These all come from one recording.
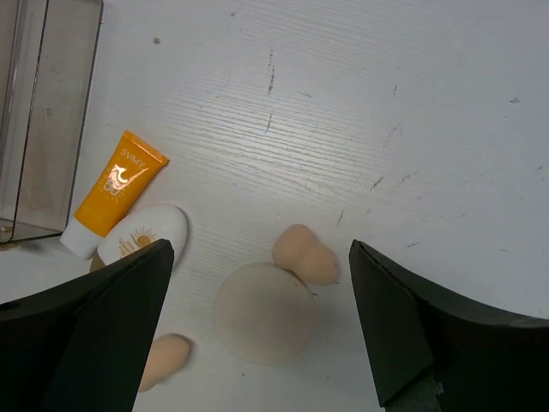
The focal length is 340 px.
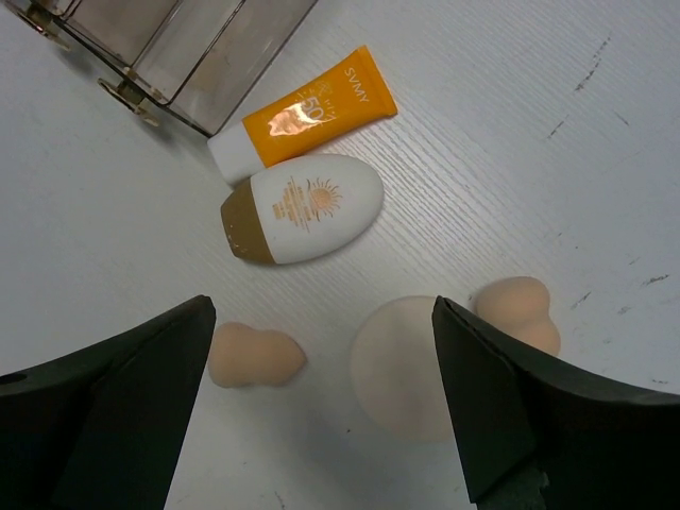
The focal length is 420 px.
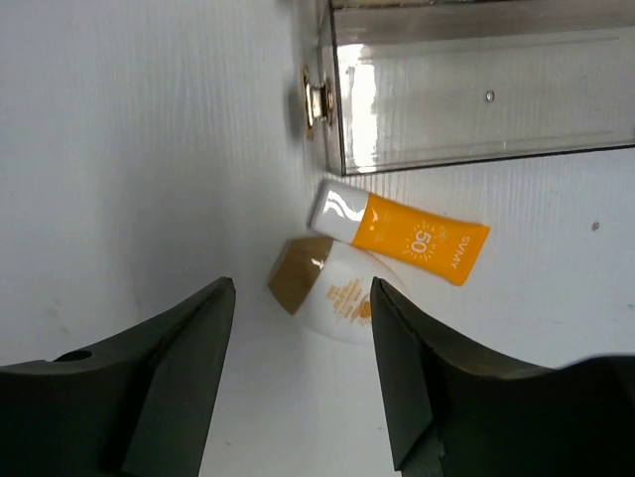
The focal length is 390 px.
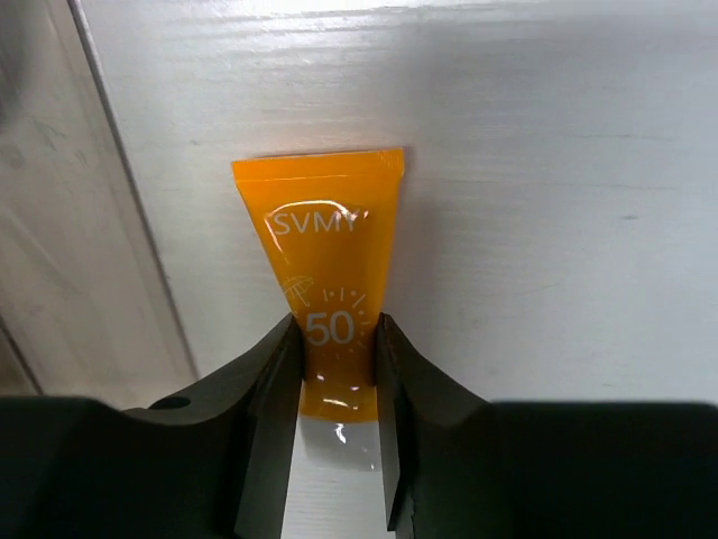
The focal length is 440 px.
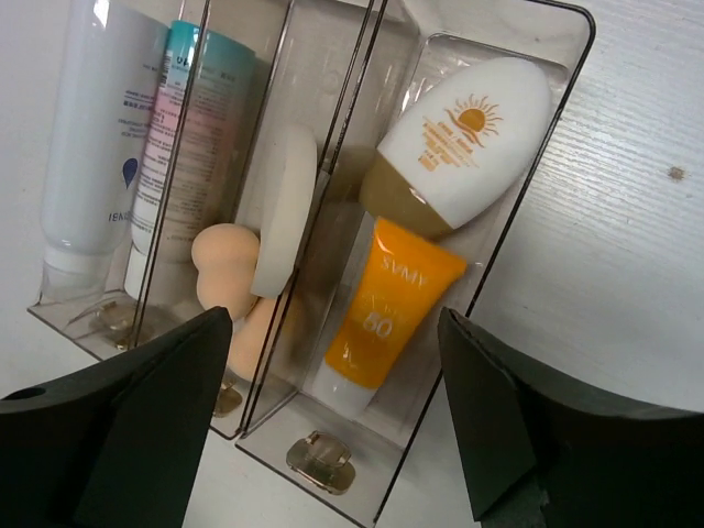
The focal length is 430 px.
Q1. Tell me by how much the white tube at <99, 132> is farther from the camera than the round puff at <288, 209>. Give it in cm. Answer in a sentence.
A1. Relative to the round puff at <288, 209>, the white tube at <99, 132> is further back by 4.1 centimetres.

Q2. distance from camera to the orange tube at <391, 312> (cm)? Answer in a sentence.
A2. The depth of the orange tube at <391, 312> is 21.0 centimetres.

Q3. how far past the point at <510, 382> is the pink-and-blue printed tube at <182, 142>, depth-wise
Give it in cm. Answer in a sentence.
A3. The offset in depth of the pink-and-blue printed tube at <182, 142> relative to the point at <510, 382> is 14.0 centimetres.

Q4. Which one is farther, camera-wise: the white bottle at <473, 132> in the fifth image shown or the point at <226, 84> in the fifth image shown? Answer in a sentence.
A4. As for the white bottle at <473, 132> in the fifth image shown and the point at <226, 84> in the fifth image shown, the farther away is the point at <226, 84> in the fifth image shown.

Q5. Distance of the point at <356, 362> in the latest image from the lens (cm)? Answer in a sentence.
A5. The point at <356, 362> in the latest image appears at a camera distance of 22.8 centimetres.

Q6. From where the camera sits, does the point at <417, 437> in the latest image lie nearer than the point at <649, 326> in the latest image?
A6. No

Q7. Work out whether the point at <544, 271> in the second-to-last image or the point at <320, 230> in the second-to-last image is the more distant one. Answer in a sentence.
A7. Depth comparison of the point at <544, 271> in the second-to-last image and the point at <320, 230> in the second-to-last image: the farther is the point at <544, 271> in the second-to-last image.

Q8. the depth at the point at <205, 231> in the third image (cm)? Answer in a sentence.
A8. Seen from the camera, the point at <205, 231> in the third image lies at a depth of 25.4 centimetres.

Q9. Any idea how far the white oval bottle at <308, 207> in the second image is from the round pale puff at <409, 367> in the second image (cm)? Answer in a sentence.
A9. Taking depth into account, the white oval bottle at <308, 207> in the second image and the round pale puff at <409, 367> in the second image are 11.7 centimetres apart.

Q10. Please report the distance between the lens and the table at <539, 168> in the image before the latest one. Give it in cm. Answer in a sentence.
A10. The camera depth at the table at <539, 168> in the image before the latest one is 12.5 centimetres.

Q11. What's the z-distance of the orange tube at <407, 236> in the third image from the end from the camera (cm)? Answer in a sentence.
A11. From the look of it, the orange tube at <407, 236> in the third image from the end is 24.7 centimetres from the camera.

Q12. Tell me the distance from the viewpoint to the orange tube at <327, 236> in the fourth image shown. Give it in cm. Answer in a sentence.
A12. Looking through the camera, the orange tube at <327, 236> in the fourth image shown is about 11.8 centimetres away.

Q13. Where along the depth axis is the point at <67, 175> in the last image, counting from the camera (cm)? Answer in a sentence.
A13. The range from the camera to the point at <67, 175> in the last image is 22.1 centimetres.

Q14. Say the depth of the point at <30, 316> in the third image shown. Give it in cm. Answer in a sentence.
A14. The camera depth at the point at <30, 316> in the third image shown is 25.5 centimetres.

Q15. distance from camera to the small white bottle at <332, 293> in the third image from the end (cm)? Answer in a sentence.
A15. The small white bottle at <332, 293> in the third image from the end appears at a camera distance of 24.3 centimetres.

